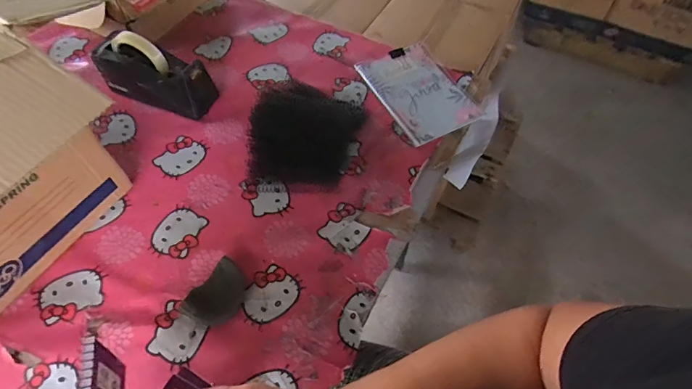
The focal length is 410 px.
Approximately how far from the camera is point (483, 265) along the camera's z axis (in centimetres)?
135.4

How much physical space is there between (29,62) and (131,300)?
0.323 meters

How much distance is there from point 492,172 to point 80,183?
1.234 meters

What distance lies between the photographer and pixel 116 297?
56.9cm

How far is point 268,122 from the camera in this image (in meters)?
0.669

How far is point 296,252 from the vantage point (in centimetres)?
60.9

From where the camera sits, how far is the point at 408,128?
735 mm

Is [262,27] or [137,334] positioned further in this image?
[262,27]

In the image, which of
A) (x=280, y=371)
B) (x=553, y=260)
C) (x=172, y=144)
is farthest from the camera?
(x=553, y=260)

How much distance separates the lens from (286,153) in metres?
0.676

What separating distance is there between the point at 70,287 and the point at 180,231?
0.163 meters

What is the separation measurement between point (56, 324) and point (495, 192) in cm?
126.7

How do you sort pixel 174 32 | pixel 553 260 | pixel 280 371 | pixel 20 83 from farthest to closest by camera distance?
pixel 553 260 → pixel 174 32 → pixel 280 371 → pixel 20 83

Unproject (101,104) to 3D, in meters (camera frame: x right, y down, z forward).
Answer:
(-0.246, -0.091, 0.407)

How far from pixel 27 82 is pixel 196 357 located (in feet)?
1.199

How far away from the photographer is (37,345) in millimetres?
531

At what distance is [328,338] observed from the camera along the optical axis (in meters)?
0.538

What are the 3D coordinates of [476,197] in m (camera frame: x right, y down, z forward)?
(0.445, 0.011, 1.385)

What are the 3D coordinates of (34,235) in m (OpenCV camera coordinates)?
(-0.424, 0.056, 0.552)

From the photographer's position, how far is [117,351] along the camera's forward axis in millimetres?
529

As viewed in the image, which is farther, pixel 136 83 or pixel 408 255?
pixel 408 255

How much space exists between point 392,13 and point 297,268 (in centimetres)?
74.5

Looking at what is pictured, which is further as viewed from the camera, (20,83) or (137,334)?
(137,334)
